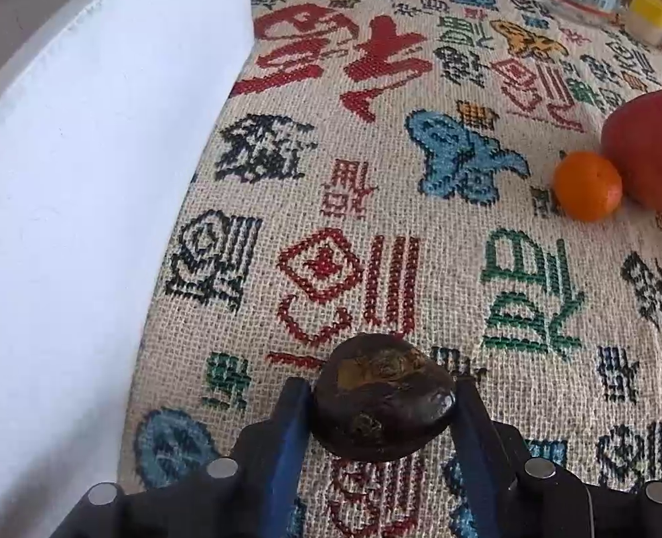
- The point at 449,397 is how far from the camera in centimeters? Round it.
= 10
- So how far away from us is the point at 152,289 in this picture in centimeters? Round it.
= 15
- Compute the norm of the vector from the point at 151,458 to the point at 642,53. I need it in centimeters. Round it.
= 45
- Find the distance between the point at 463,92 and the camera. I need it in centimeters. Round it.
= 21
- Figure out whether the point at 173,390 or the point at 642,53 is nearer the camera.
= point at 173,390
